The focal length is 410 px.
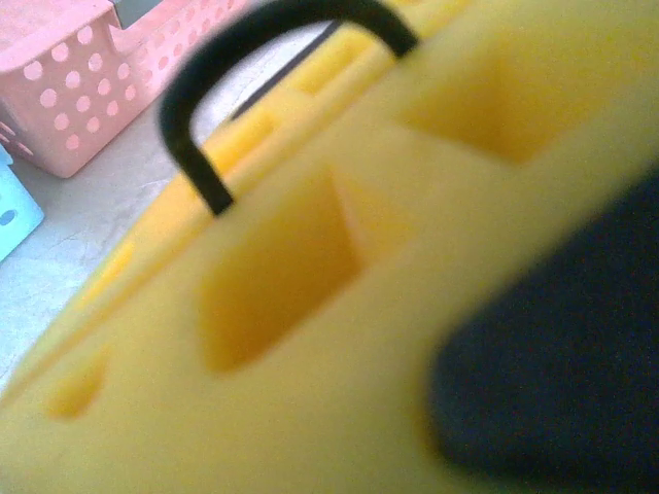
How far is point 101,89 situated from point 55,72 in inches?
1.32

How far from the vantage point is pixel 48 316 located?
193mm

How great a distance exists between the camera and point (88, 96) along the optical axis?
0.20m

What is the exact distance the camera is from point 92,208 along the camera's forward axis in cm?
22.1

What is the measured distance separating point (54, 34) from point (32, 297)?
0.12 metres

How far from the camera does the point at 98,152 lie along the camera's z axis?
0.24 meters

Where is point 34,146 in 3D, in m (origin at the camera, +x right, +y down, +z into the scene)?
(-0.140, -0.049, 0.193)

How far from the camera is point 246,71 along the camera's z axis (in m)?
0.28

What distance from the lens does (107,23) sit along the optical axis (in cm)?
17.9

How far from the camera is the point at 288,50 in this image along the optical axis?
0.970 ft

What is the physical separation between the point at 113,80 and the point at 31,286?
113mm

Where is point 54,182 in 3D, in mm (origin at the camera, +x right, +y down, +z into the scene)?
(-150, -37, 223)

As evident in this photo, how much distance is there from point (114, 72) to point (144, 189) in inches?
2.45

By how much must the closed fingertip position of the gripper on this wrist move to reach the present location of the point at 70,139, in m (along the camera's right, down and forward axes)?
(-0.131, -0.091, 0.113)

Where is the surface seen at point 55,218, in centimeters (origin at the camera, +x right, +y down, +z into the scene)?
(-14.4, -1.6, 21.5)

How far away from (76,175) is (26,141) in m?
0.04

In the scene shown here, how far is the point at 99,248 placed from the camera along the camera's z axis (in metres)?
0.21

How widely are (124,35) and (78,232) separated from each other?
0.10m

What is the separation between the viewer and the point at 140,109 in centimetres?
24.7
